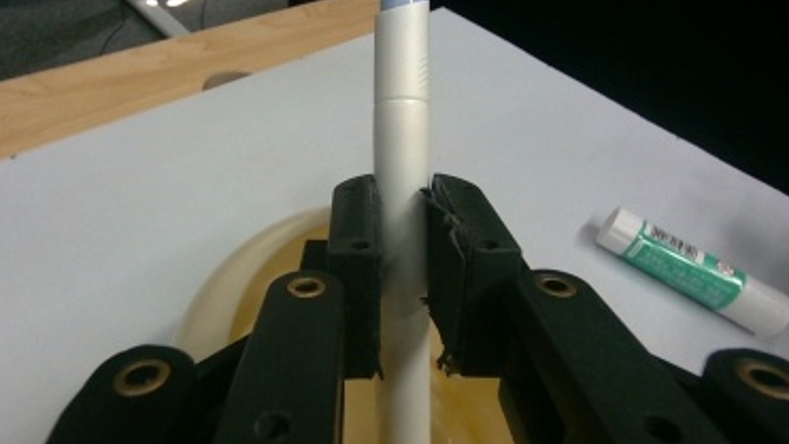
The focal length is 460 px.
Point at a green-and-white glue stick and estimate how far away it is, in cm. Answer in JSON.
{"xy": [690, 268], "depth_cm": 24.9}
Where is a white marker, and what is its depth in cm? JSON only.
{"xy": [400, 24], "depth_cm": 9.4}
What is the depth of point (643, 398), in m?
0.05
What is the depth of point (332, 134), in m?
0.30
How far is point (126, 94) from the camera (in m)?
0.32
